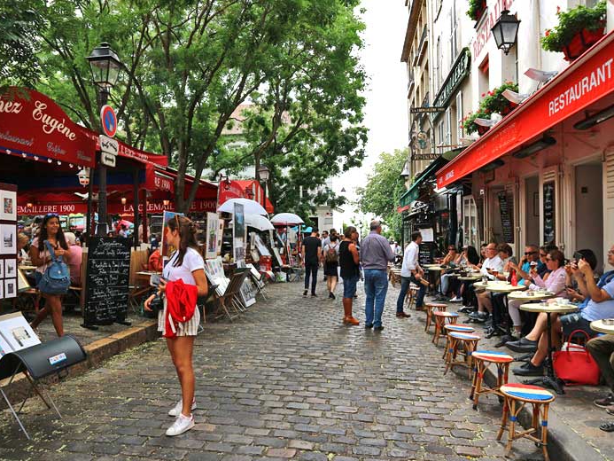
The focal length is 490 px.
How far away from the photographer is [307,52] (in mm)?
16938

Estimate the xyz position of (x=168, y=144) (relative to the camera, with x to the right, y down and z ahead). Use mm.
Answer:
(-4114, -2569, 14566)

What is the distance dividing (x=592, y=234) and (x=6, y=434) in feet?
27.3

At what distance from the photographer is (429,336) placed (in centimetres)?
829

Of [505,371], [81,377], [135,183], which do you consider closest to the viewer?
[505,371]

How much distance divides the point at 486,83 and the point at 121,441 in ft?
42.6

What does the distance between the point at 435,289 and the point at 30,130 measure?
10567 mm

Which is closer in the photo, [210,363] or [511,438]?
[511,438]

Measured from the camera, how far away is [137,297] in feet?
32.4

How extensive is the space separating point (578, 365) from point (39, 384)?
18.3 ft

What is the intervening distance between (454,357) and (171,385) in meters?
3.39

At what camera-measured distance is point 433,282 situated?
45.4ft

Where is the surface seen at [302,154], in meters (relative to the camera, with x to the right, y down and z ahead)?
(-0.24, -4.12, 26.63)

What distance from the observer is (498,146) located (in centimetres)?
706

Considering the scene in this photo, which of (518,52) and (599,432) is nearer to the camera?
(599,432)

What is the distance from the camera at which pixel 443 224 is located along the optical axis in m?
18.6

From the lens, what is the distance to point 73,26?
6.56 metres

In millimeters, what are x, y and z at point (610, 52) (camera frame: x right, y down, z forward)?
(2389, -1401, 3858)

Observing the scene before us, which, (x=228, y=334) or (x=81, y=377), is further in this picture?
(x=228, y=334)

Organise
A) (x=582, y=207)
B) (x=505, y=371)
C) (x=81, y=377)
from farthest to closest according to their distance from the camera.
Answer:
(x=582, y=207) > (x=81, y=377) > (x=505, y=371)

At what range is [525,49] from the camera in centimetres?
1018

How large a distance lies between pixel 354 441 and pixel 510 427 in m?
1.21

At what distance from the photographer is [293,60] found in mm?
15509
